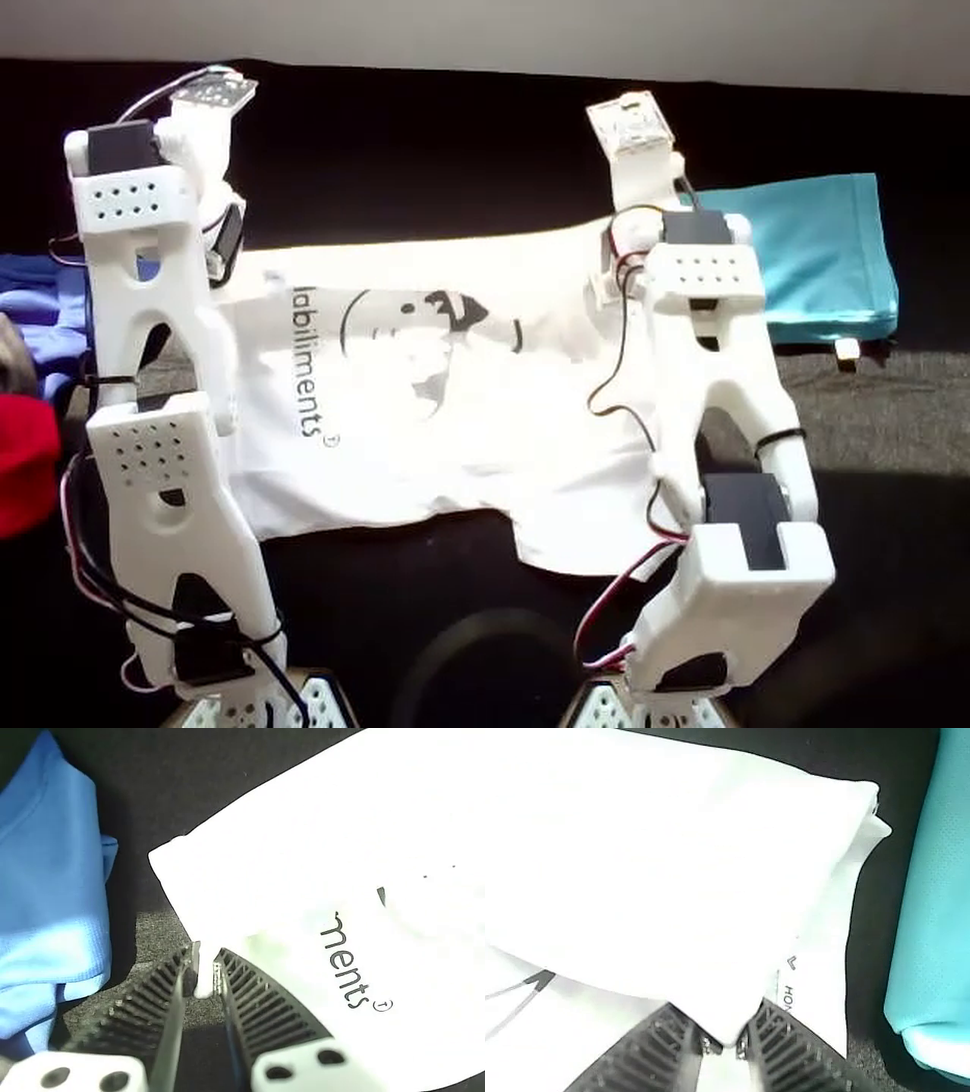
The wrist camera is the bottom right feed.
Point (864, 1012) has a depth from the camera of 8.1 in.
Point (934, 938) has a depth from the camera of 7.0 in.
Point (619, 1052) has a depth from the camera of 4.1 in.
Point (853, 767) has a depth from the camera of 8.1 in.
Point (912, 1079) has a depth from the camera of 8.1 in.
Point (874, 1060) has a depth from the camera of 8.1 in.
